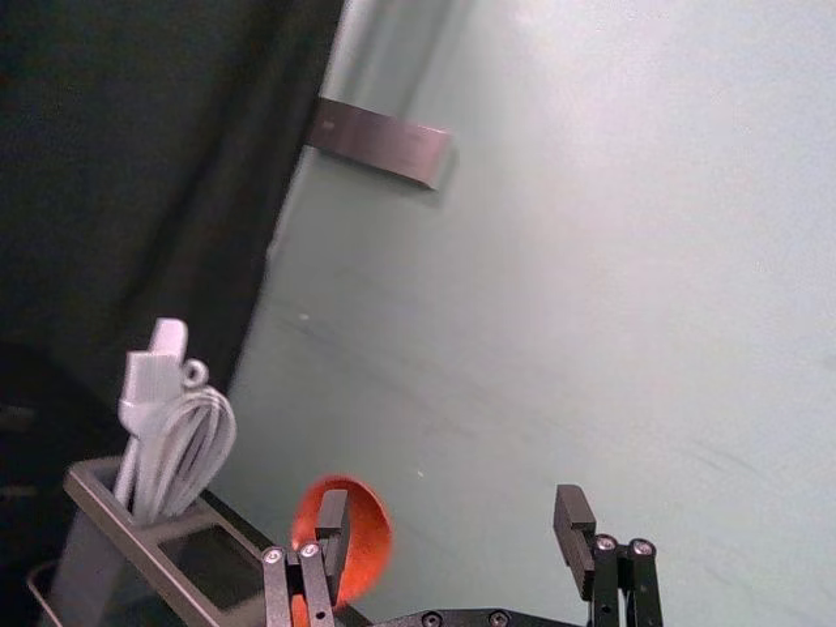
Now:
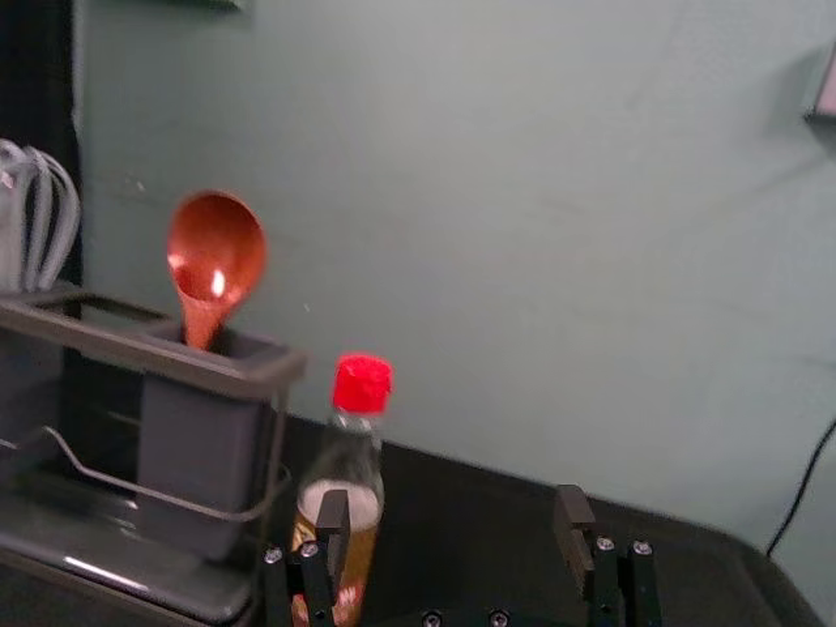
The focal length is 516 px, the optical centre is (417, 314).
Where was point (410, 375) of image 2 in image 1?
[511, 585]
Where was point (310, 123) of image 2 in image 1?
[471, 301]
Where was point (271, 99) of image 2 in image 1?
[440, 271]
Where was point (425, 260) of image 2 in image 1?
[556, 467]
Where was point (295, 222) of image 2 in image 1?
[433, 389]
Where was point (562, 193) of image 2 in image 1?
[730, 441]
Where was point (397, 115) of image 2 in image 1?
[560, 314]
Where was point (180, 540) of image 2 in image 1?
out of view
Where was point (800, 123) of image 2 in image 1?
out of view
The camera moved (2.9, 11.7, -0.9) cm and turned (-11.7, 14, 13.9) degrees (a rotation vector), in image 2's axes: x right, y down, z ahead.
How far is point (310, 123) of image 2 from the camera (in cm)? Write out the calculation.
Match in image 1: (471, 301)
Lens distortion: small
Corrected for the turn = (471, 301) rotated by (11.7, -14, -13.9) degrees = (327, 196)
Parallax in y = 196 − 123 = 73 px
Pixels from centre = 196 − 314 = -118 px
Depth = (focal length × move down − pixels from centre × move ahead) ÷ parallax = (516 × 11.7 − (-118) × (-0.9)) ÷ 73 = (6037.2 − 106.2) ÷ 73 = 5931 ÷ 73 = 81.2 cm
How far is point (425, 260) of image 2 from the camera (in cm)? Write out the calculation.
Match in image 1: (556, 467)
Lens distortion: small
Corrected for the turn = (556, 467) rotated by (11.7, -14, -13.9) degrees = (443, 334)
Parallax in y = 334 − 260 = 74 px
Pixels from centre = 334 − 314 = 20 px
Depth = (focal length × move down − pixels from centre × move ahead) ÷ parallax = (516 × 11.7 − 20 × (-0.9)) ÷ 74 = (6037.2 − (-18)) ÷ 74 = 6055.2 ÷ 74 = 81.8 cm
